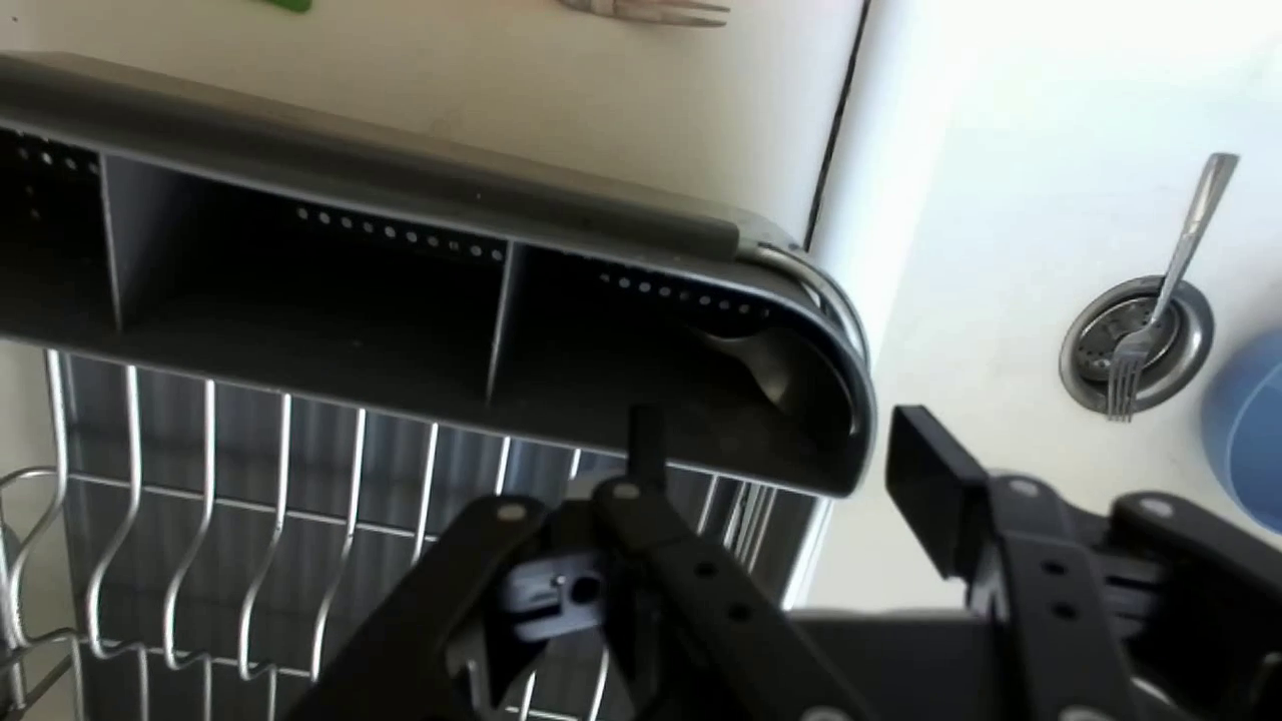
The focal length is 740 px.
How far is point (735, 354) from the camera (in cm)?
23.7
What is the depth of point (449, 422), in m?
0.194
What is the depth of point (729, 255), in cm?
20.3
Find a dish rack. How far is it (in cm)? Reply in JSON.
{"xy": [363, 316], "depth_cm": 22.3}
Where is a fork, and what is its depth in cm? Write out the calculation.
Position in the image: (1133, 351)
Opposite edges: (1108, 418), (1218, 153)
Span in the image = √((1218 - 1108)² + (418 - 153)²) = 287 px
Real span ≈ 20.2 cm
Distance from the camera = focal length · real span / span in the image = 740 · 20.2 / 287 = 52.1 cm
